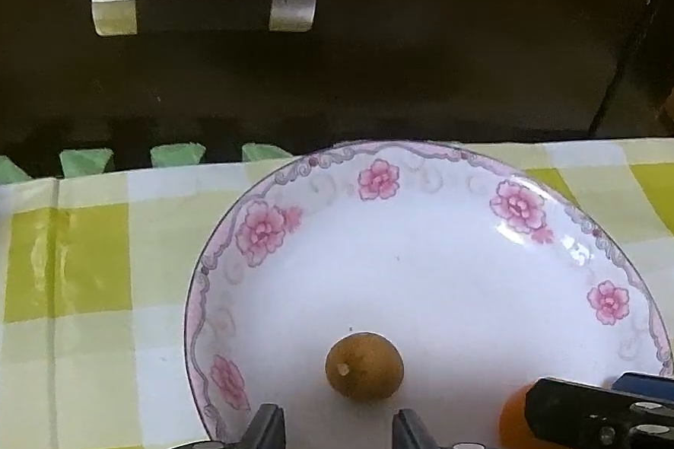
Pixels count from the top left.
> Would you say the small tan fruit located at (362, 366) is wider than 0.037m?
[1] No
[2] Yes
[1] No
> Relative to the flowered plate located at (438, 249), is the small tan fruit located at (362, 366) up or down in the image?
[1] up
[2] down
[2] down
